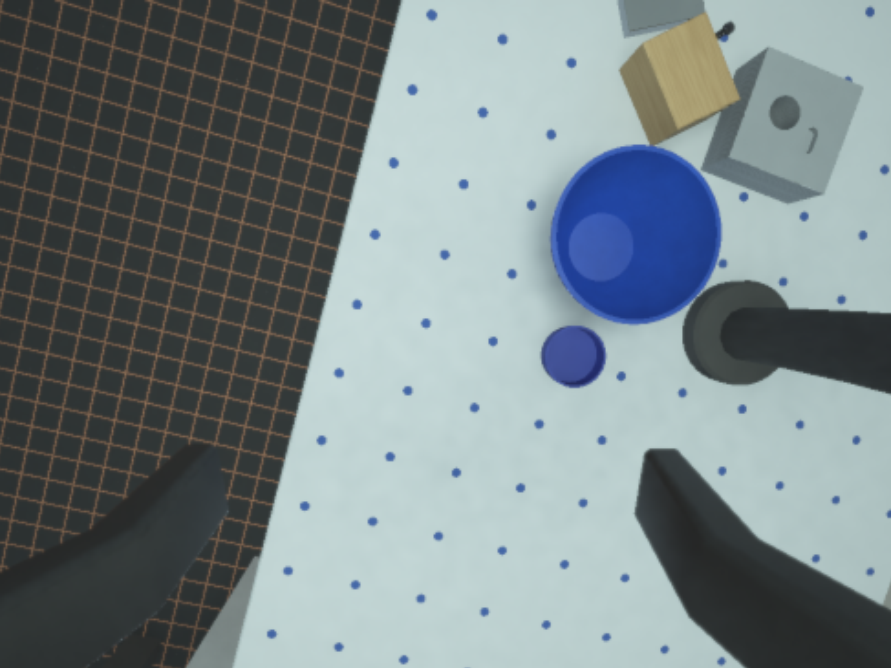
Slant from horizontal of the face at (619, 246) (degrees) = 0
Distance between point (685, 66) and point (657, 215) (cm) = 10.7
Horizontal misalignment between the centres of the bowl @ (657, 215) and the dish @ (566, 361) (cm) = 9.5
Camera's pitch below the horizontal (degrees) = 85
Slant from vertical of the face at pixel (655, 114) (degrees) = 0
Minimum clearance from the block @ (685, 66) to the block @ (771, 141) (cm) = 1.0
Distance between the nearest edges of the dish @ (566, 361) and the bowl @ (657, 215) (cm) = 2.4
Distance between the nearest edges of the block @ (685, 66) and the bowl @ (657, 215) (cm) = 3.5
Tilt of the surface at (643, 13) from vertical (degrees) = 90
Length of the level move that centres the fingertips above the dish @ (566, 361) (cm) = 13.3
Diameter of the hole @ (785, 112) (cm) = 2.6
